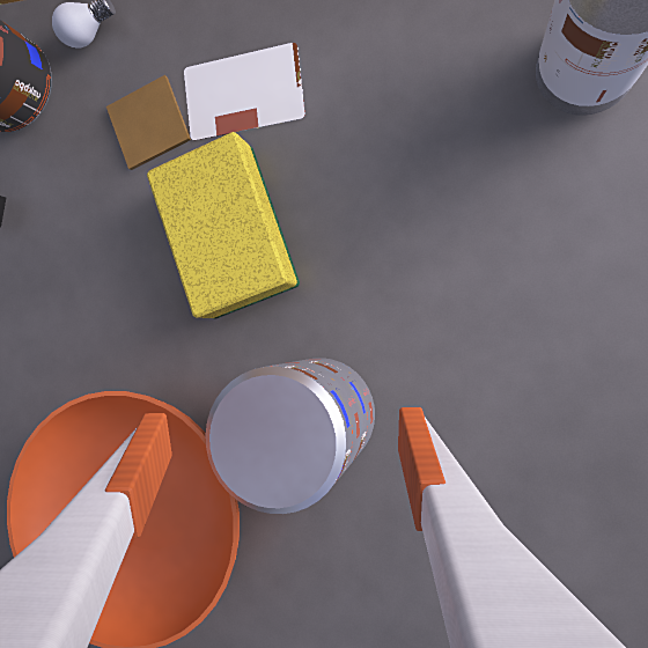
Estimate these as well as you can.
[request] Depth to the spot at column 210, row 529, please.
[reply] About 402 millimeters
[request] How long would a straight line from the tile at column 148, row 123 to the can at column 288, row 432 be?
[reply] About 267 millimeters
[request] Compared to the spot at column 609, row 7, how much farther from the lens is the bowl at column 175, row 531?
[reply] About 164 millimeters
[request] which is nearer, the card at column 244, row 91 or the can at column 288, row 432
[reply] The can
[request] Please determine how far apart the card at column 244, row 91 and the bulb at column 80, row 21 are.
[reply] About 129 millimeters
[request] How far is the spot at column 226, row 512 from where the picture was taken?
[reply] About 389 millimeters
